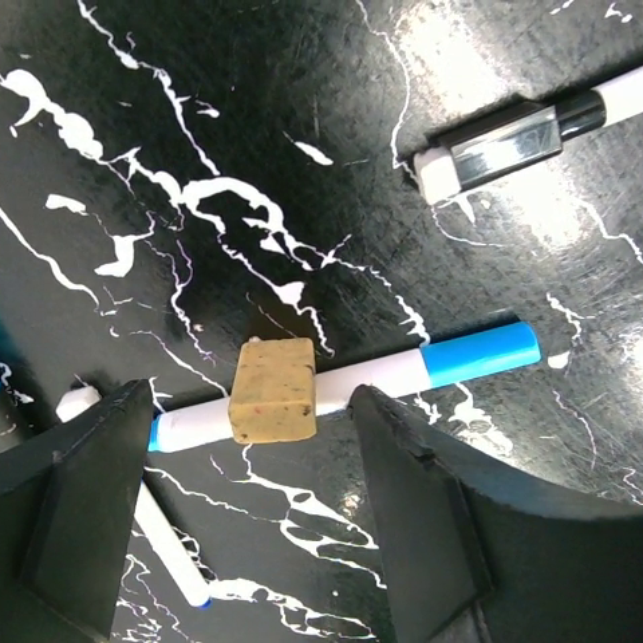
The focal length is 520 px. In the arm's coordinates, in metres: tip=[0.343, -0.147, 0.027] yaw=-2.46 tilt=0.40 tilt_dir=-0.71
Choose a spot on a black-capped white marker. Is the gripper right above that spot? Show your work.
Black-capped white marker: at (489, 148)
Spot straight below the gripper: (253, 394)
Offset right in the image ≈ 0.052 m
Offset up in the image ≈ 0.069 m
Image right, in the arm's axes = (cos(yaw), sin(yaw)) = (cos(-2.46), sin(-2.46)) = (-0.777, -0.630)
Image up, in the arm's axes = (-sin(yaw), cos(yaw)) = (0.630, -0.777)
Move = offset right × image right + offset up × image up = 0.052 × (-0.777, -0.630) + 0.069 × (0.630, -0.777) = (0.003, -0.086) m
Target = tip + move = (0.343, -0.147) + (0.003, -0.086) = (0.346, -0.233) m
Length of the move = √(0.003² + (-0.086)²) = 0.086 m
Lined up (within 0.02 m)? 0.086 ≥ 0.02, so no
